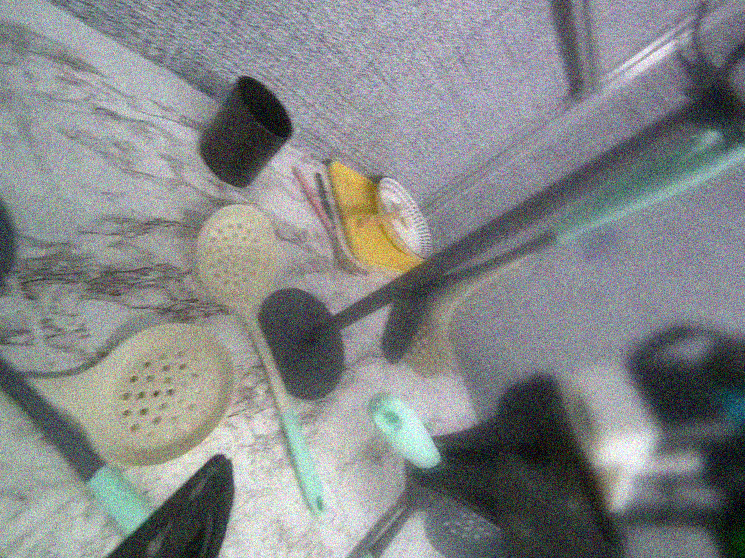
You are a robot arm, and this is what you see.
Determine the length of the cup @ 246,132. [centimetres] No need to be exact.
12 cm
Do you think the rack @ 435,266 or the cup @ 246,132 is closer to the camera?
the rack
